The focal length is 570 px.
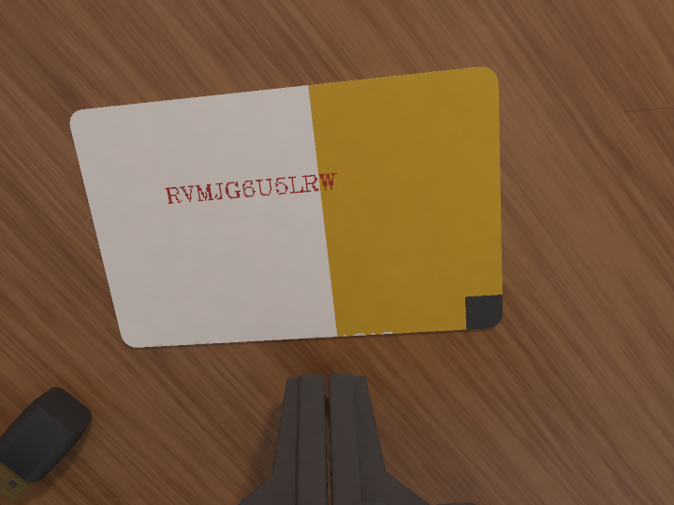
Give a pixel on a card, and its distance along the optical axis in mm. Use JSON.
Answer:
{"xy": [300, 209], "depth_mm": 119}

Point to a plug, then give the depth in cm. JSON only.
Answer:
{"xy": [39, 440], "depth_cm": 13.2}

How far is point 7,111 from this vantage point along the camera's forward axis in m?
0.119

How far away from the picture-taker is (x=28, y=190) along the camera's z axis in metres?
0.124

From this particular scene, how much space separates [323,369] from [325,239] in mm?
32

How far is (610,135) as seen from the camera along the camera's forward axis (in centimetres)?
11.0

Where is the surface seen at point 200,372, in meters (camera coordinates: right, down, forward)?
(-0.032, 0.028, 0.134)

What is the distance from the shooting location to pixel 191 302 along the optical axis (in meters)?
0.128

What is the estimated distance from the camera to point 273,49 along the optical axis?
110 mm

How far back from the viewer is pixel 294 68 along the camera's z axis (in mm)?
111

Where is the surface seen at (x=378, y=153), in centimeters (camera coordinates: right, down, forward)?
(0.8, -2.0, 11.4)

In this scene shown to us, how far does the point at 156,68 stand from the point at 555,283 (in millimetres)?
92

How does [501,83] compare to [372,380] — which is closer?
[501,83]

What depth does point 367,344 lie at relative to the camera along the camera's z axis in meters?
0.128

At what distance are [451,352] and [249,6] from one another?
0.271 ft

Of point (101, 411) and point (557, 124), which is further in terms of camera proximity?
point (101, 411)

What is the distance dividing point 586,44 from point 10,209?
122 millimetres

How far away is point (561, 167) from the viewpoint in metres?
0.112

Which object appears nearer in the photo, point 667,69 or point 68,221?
point 667,69
